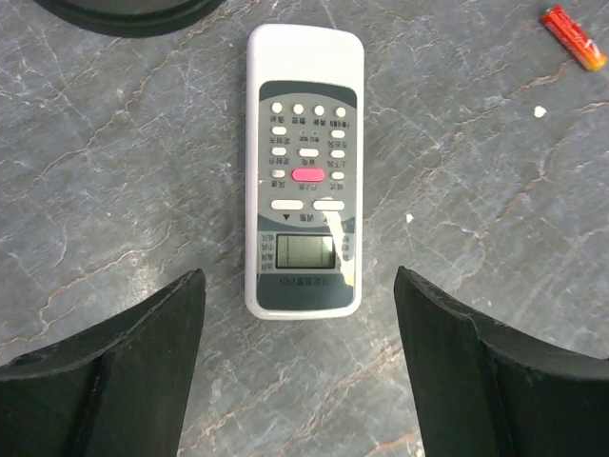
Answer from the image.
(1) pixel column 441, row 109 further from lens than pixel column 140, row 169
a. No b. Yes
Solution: b.
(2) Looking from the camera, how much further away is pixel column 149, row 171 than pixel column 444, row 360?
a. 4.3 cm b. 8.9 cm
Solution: b.
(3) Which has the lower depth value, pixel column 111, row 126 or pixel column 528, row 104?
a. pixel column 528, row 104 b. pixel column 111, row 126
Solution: b.
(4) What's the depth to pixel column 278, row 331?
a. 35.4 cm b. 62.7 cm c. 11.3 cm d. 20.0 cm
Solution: d.
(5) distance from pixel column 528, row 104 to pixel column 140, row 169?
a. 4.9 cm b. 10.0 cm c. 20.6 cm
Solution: c.
